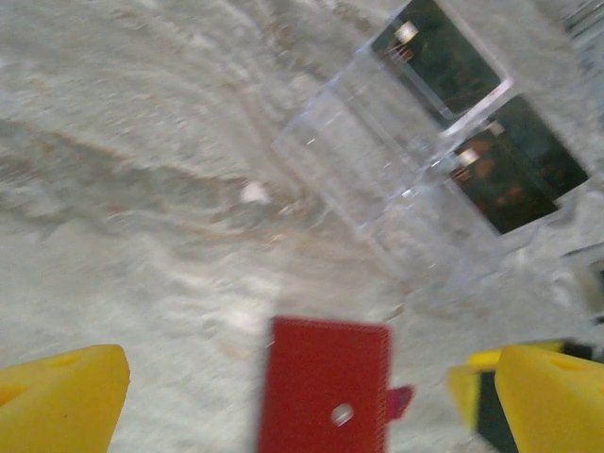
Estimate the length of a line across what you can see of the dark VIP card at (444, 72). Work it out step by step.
Real size ≈ 8.6 cm
Endpoints: (396, 17), (474, 106)
Size in the image = √((474 − 396)² + (106 − 17)²) = 118 px
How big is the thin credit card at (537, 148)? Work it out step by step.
Real size ≈ 8.3 cm
Endpoints: (503, 106), (571, 189)
Size in the image = √((571 − 503)² + (189 − 106)²) = 107 px
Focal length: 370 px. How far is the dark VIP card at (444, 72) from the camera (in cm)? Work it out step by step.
Distance = focal length × real size ÷ size in the image = 370 × 8.6 ÷ 118 = 27.0 cm
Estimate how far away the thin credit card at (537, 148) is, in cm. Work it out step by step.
Distance = focal length × real size ÷ size in the image = 370 × 8.3 ÷ 107 = 28.7 cm
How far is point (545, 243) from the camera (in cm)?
42.4
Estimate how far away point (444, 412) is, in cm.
29.8
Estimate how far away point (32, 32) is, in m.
0.239
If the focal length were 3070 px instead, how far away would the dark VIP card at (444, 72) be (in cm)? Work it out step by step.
Distance = focal length × real size ÷ size in the image = 3070 × 8.6 ÷ 118 = 223.7 cm
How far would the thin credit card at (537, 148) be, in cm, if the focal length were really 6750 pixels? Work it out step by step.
Distance = focal length × real size ÷ size in the image = 6750 × 8.3 ÷ 107 = 523.6 cm
